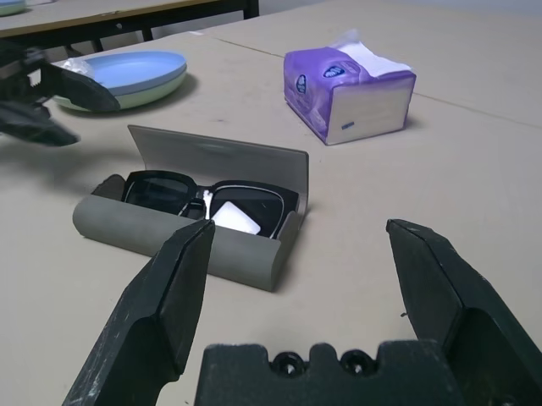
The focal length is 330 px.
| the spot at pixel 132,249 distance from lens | 228 millimetres. |
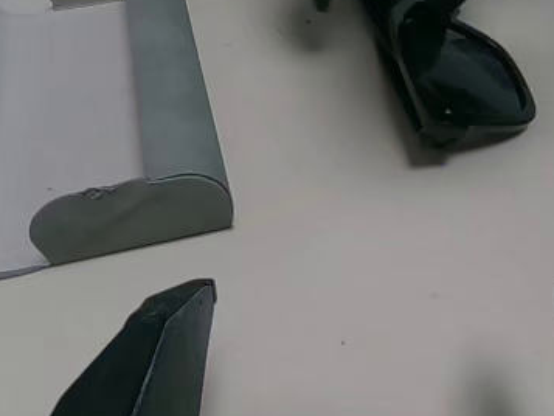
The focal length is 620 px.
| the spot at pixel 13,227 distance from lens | 195 millimetres. |
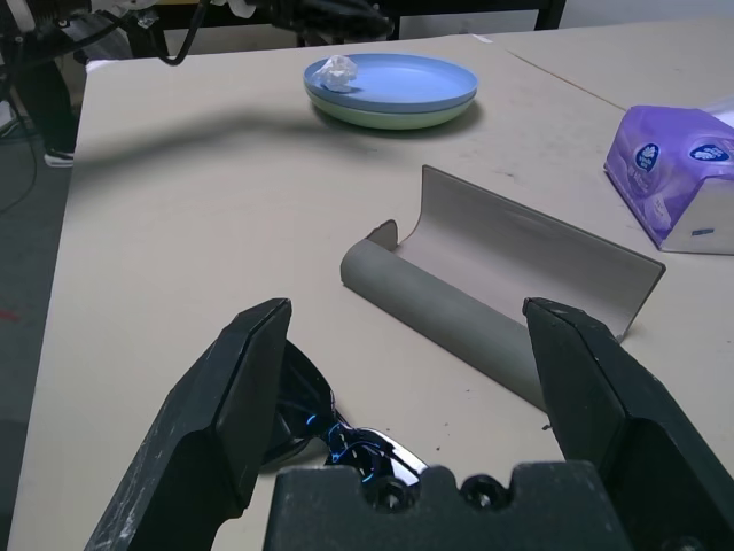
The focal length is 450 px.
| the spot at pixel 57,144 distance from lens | 1682 millimetres. |
